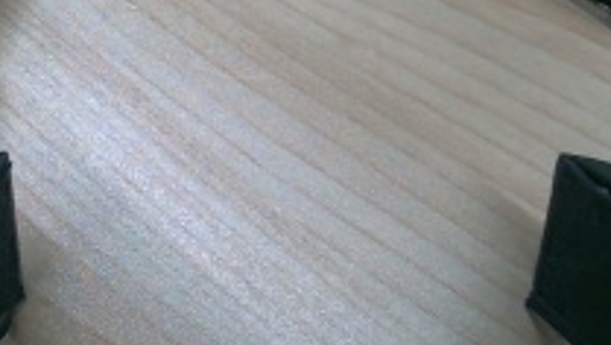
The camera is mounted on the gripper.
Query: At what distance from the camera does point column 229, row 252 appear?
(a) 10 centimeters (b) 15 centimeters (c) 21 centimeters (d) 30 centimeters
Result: a
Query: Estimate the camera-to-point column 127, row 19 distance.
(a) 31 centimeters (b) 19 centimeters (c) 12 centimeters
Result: c
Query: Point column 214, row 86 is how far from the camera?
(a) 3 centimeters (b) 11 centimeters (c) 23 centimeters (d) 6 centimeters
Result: b
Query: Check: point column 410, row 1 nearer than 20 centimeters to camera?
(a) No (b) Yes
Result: b
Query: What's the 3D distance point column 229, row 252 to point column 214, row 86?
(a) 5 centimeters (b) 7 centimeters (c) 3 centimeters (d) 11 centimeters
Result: c
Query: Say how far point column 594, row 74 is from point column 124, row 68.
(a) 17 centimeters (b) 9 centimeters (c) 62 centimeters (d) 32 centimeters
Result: b
